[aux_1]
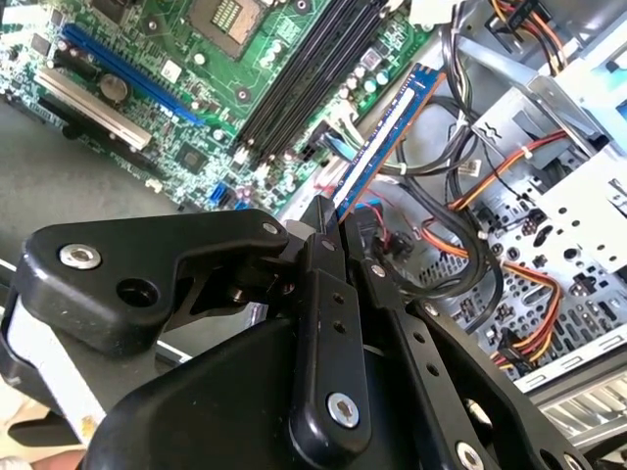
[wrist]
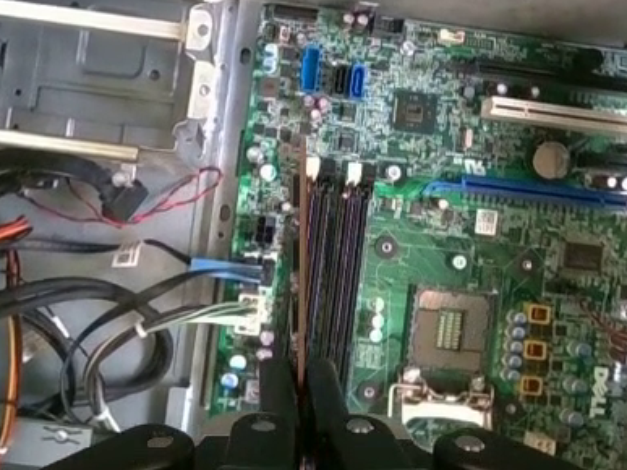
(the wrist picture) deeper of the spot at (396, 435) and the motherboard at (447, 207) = motherboard at (447, 207)
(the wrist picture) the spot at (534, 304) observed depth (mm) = 350
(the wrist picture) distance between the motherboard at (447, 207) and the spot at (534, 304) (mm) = 68
